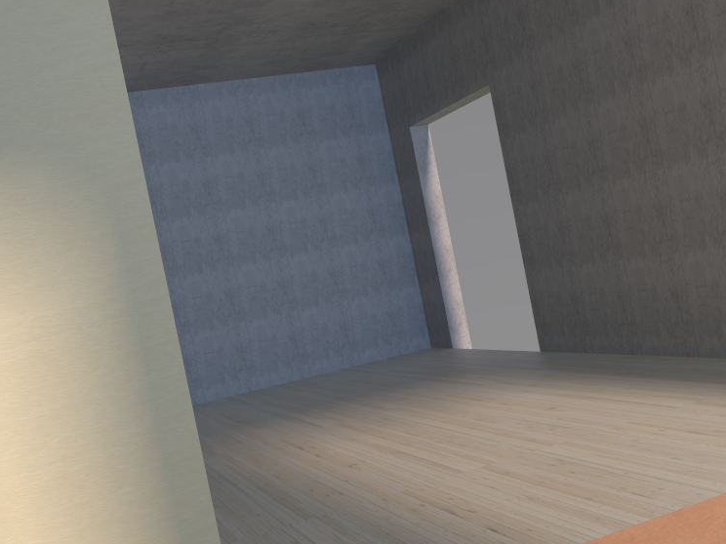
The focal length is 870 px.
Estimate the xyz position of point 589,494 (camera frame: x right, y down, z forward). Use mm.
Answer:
(764, 752, 2914)

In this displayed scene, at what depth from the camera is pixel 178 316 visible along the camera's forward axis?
295 inches

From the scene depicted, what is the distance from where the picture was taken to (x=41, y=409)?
214 cm

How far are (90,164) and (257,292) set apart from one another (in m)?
5.56

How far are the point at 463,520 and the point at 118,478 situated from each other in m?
1.23

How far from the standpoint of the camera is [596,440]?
3.62 m

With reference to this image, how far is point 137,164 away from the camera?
2.27 m

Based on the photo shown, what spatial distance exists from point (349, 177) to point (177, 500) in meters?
6.11

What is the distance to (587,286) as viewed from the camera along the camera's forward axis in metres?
5.91

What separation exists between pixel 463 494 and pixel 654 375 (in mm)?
2016

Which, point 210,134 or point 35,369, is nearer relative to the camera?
point 35,369

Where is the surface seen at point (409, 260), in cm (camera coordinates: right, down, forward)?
(44, -11, 833)

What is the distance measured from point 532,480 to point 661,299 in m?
2.44

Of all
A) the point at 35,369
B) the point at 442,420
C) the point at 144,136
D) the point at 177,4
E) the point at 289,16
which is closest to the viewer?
the point at 35,369

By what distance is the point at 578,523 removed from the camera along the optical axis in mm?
2659

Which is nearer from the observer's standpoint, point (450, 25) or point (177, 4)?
point (177, 4)

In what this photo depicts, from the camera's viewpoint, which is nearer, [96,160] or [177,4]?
[96,160]

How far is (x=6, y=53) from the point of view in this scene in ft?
7.11

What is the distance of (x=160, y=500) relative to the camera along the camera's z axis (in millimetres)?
2230

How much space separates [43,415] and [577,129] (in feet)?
14.4

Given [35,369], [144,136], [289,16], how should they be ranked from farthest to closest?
[144,136]
[289,16]
[35,369]

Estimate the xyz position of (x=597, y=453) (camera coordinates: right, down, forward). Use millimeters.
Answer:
(923, 717, 3409)

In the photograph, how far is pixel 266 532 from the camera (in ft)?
10.5
